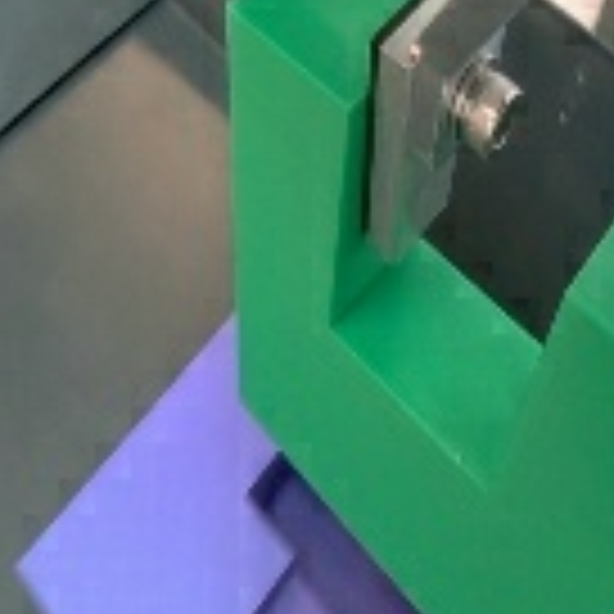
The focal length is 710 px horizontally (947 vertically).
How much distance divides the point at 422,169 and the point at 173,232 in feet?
1.240

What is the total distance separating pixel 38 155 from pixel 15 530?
211mm

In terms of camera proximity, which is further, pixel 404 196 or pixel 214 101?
pixel 214 101

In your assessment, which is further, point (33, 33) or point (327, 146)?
point (33, 33)

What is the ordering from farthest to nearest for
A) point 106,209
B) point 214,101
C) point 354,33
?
point 214,101
point 106,209
point 354,33

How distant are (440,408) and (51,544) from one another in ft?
0.867

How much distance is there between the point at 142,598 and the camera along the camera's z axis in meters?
0.341

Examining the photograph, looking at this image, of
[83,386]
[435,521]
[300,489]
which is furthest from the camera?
[83,386]

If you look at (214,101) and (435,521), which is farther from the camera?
(214,101)

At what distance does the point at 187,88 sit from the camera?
1.764 ft

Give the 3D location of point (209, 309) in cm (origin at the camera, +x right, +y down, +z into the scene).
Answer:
(-6.4, 0.1, 46.5)

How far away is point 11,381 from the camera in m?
0.442

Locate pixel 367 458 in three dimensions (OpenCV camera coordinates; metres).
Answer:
(0.015, 0.027, 0.170)

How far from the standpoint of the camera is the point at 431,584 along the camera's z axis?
0.176 metres

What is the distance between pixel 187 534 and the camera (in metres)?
0.353

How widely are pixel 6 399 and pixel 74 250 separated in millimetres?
89

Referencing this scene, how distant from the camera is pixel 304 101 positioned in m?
0.127

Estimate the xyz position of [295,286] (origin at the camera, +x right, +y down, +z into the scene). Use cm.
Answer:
(-0.3, -0.3, 15.9)

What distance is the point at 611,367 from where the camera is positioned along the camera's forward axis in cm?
10.4

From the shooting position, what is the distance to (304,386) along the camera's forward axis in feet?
0.580

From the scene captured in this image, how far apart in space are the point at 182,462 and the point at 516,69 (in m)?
0.245

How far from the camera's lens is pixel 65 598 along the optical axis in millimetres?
340

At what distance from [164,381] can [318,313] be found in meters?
0.304
